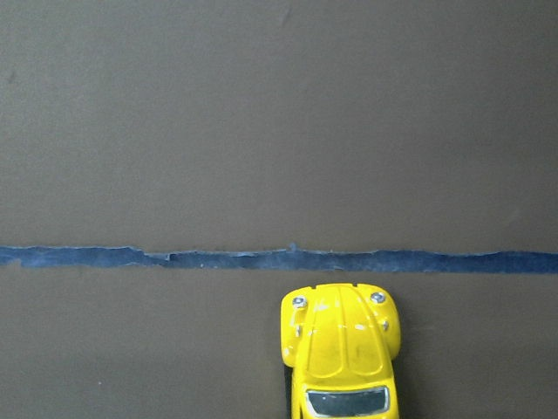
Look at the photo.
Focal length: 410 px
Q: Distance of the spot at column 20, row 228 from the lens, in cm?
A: ~18.2cm
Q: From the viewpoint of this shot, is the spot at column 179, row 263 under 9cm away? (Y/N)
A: N
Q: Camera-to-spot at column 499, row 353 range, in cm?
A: ~17.9cm
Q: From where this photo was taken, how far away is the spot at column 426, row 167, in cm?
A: ~18.0cm
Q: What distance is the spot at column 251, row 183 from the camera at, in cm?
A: ~18.1cm
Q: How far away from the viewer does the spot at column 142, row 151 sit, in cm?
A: ~18.2cm
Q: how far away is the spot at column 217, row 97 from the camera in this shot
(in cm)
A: ~18.2cm
